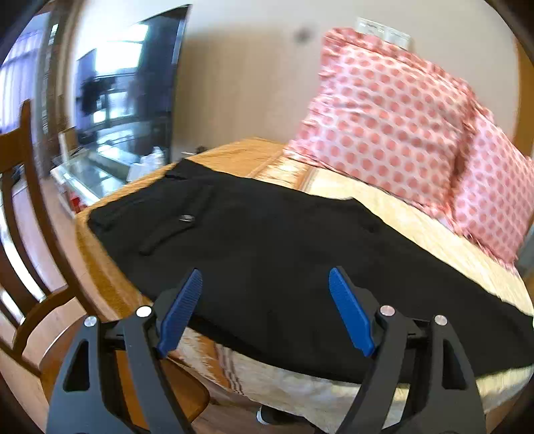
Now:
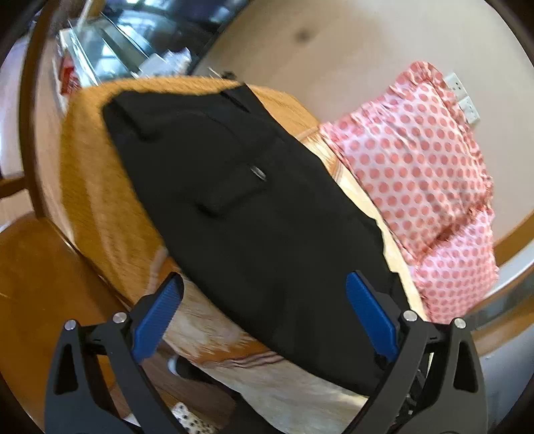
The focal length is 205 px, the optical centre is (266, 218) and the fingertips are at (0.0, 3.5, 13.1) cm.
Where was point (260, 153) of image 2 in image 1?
[189, 204]
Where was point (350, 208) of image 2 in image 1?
[309, 202]
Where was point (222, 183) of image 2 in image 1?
[153, 234]
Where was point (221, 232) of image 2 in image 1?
[154, 262]
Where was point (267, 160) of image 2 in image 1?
[196, 206]
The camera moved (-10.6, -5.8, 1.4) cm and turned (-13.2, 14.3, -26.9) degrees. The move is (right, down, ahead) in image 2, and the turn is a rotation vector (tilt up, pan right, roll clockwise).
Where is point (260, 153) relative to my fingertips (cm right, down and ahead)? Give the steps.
In image 1: (189, 204)
Lens distortion: small
Corrected for the turn = (189, 204) rotated by (13.2, -14.3, 26.9) degrees = (148, 96)
Disparity in x = 148 - 260 = -112 px
Pixels from centre = 148 - 266 = -118 px
Depth = (focal length · move right - pixels from centre · move ahead) / disparity = (205 · (-10.6) - (-118) · 1.4) / (-112) = (-2173 - (-165.2)) / (-112) = -2007.8 / (-112) = 17.9 cm
Right of the camera = (x - centre x) · depth / focal length = (260 - 266) · 17.9 / 205 = -0.5 cm
Down from the camera = (y - centre y) · depth / focal length = (153 - 218) · 17.9 / 205 = -5.7 cm
From the fingertips = (right, down, depth) - fingertips = (-0.5, -5.7, 17.9) - (0.0, 3.5, 13.1) = (-0.5, -9.2, 4.8) cm
Between the fingers? no
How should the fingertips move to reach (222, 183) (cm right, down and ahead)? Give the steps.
In image 1: (153, 234)
Lens distortion: too large to triangulate
Depth ≈ 12.2 cm
Right of the camera = (x - centre x) · depth / focal length = (222 - 266) · 12.2 / 205 = -2.6 cm
Down from the camera = (y - centre y) · depth / focal length = (183 - 218) · 12.2 / 205 = -2.1 cm
From the fingertips = (right, down, depth) - fingertips = (-2.6, -2.1, 12.2) - (0.0, 3.5, 13.1) = (-2.6, -5.6, -0.9) cm
Between the fingers? no
